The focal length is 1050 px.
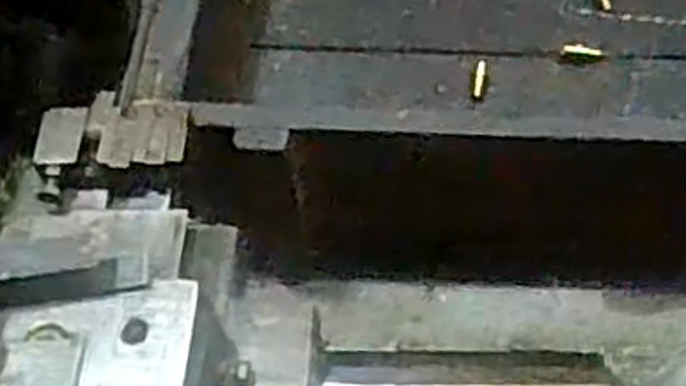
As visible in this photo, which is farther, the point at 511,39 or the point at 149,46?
the point at 511,39

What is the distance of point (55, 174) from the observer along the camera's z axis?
1.602 feet

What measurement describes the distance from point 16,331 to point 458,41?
0.37 m

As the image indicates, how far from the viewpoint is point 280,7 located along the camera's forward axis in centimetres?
70.9

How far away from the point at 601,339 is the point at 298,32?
0.920 feet

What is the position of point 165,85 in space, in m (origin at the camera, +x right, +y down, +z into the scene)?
(-0.093, -0.057, 0.565)

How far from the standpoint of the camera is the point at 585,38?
0.67m

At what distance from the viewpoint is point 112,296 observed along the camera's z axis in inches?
16.68

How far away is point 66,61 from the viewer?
0.76 m

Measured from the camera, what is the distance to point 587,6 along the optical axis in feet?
2.25

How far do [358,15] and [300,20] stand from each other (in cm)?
3.9

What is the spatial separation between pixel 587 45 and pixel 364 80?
0.15m

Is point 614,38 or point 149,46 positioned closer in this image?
point 149,46

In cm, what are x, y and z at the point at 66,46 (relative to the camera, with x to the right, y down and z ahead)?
(-19.3, -10.4, 75.8)

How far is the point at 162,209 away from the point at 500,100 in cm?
25.6

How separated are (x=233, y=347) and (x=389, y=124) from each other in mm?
144

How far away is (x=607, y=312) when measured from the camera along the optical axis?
0.62 metres

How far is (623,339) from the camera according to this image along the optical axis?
612mm

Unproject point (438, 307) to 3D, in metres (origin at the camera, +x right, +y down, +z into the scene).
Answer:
(0.058, 0.069, 0.633)

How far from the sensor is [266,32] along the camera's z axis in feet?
2.29

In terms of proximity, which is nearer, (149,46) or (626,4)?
(149,46)
